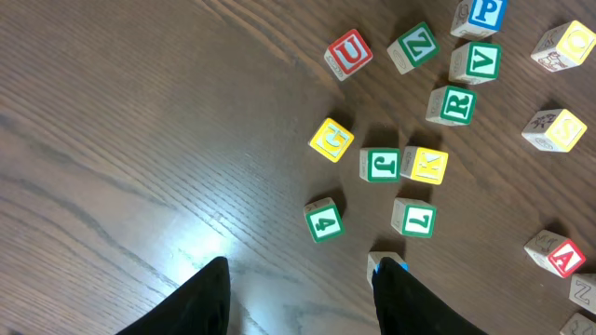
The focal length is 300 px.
<question>Is the yellow block at pixel (331,140) thinner than 2 centimetres across?
A) Yes
B) No</question>
<answer>B)</answer>
<question>To reach the red-faced block at pixel (348,55) in this image, which way should the yellow block at pixel (331,140) go vertically?
A) up
B) down</question>
<answer>A)</answer>
